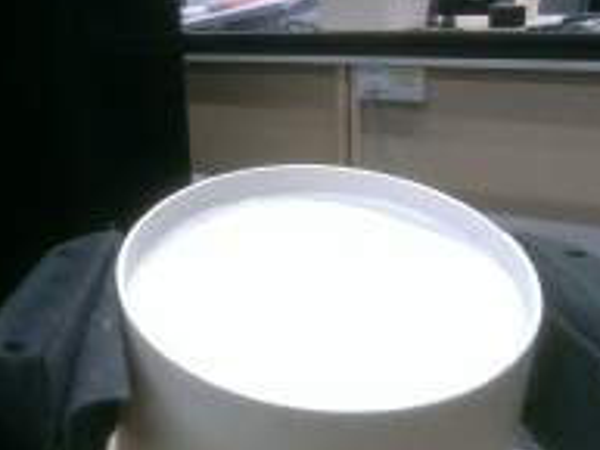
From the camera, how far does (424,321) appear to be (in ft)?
0.273

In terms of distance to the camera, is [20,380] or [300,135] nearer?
[20,380]

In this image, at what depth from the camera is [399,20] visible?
159.6 centimetres

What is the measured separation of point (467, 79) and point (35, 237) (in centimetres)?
103.9

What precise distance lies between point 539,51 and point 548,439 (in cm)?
101.6

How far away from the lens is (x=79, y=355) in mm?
75

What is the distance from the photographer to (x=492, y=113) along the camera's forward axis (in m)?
1.539

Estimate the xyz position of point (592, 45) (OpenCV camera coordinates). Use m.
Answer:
(0.415, -0.258, 0.998)

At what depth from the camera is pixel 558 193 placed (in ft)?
5.017

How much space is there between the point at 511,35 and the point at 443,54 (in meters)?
0.103

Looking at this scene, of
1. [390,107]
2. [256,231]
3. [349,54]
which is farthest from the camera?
[390,107]

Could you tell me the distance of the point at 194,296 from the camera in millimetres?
84

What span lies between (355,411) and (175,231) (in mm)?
40

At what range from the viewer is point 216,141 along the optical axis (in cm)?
195.6

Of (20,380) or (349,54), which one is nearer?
(20,380)

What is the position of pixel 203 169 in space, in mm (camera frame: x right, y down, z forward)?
(-291, -167, 2014)

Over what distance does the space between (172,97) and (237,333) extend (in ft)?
4.483

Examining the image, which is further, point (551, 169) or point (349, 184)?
point (551, 169)

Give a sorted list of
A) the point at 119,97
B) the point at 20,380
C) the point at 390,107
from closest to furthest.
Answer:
the point at 20,380
the point at 119,97
the point at 390,107

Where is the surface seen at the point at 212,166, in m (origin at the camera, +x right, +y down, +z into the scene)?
(-0.260, -0.174, 1.989)

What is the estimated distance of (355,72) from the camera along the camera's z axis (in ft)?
5.437

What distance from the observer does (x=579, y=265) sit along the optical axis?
0.093 meters

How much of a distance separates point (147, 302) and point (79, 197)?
4.672 ft
